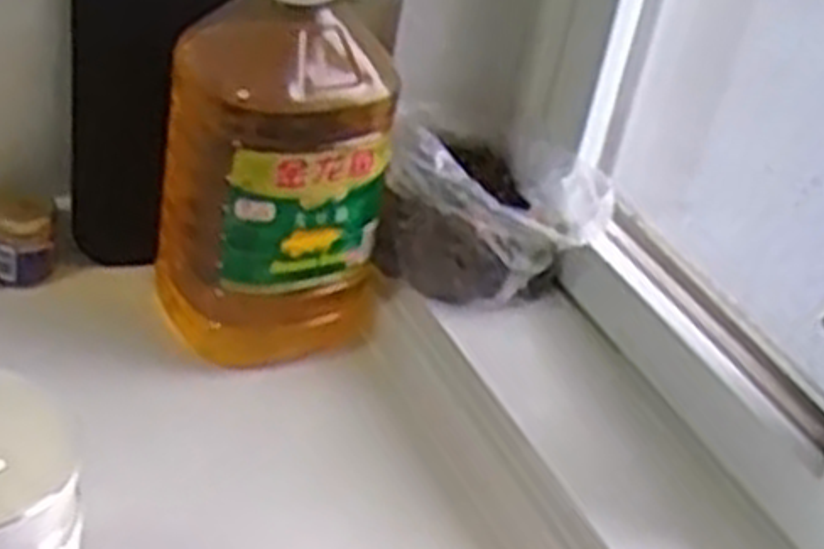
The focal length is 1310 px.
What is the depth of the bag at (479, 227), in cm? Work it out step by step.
Endpoints: (386, 176), (610, 218)
True size ≈ 17.6 cm
Size in the image = sqrt((610 - 386)^2 + (218 - 176)^2) = 228 px
Depth = focal length * true size / size in the image = 1310 * 17.6 / 228 = 101.1 cm
